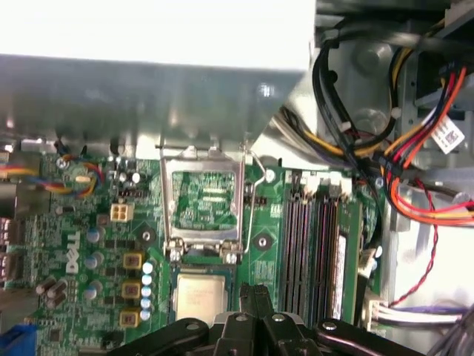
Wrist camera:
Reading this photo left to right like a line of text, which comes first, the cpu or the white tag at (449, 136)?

The cpu.

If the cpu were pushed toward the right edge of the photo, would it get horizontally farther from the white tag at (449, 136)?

No.

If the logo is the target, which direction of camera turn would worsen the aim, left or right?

Right.

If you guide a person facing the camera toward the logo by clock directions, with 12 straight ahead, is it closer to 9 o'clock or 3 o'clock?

3 o'clock.

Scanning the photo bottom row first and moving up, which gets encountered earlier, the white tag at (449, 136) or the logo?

The logo.

